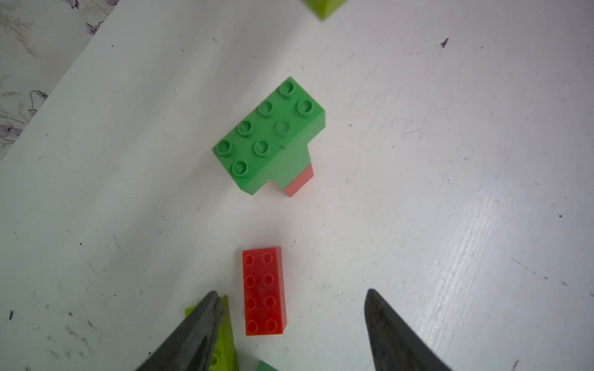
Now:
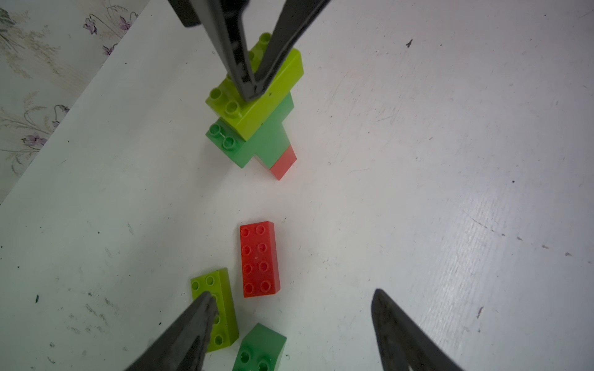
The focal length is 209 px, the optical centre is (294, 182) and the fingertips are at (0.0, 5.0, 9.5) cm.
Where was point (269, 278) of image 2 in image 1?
[275, 316]
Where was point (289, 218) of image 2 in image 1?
[299, 242]
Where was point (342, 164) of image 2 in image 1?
[362, 182]
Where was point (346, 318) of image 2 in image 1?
[361, 362]
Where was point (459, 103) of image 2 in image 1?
[500, 118]
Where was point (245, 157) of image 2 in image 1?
[257, 184]
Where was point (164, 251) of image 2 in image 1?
[154, 271]
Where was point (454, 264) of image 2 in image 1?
[487, 309]
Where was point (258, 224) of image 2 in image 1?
[264, 251]
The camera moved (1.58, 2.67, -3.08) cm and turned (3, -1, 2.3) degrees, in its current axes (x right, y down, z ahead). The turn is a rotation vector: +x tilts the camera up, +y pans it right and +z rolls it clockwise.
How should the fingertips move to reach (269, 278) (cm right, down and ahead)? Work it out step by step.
Match in image 1: (275, 316)
Lens distortion: small
Corrected for the turn = (275, 316) rotated by (-3, 1, -2.3) degrees = (284, 332)
Parallax in y = 332 - 278 = 54 px
Pixels from centre = 332 - 182 = 150 px
Depth = (focal length · move down - pixels from centre · move ahead) / parallax = (209 · 2.67 - 150 · (-3.08)) / 54 = (558.03 - (-462)) / 54 = 1020.03 / 54 = 18.9 cm
Right of the camera ≈ -2.2 cm
Down from the camera ≈ 8.2 cm
From the fingertips = (right, down, depth) - fingertips = (-2.2, 8.2, 18.9) - (0.0, 5.0, 9.5) = (-2.2, 3.2, 9.4) cm
Would the fingertips close on that exact spot? no
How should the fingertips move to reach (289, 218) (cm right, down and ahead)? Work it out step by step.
Match in image 1: (299, 242)
Lens distortion: small
Corrected for the turn = (299, 242) rotated by (-3, 1, -2.3) degrees = (305, 254)
Parallax in y = 254 - 218 = 36 px
Pixels from centre = 254 - 182 = 72 px
Depth = (focal length · move down - pixels from centre · move ahead) / parallax = (209 · 2.67 - 72 · (-3.08)) / 36 = (558.03 - (-221.76)) / 36 = 779.79 / 36 = 21.7 cm
Right of the camera ≈ -0.5 cm
Down from the camera ≈ 3.5 cm
From the fingertips = (right, down, depth) - fingertips = (-0.5, 3.5, 21.7) - (0.0, 5.0, 9.5) = (-0.5, -1.5, 12.2) cm
Would the fingertips close on that exact spot? no
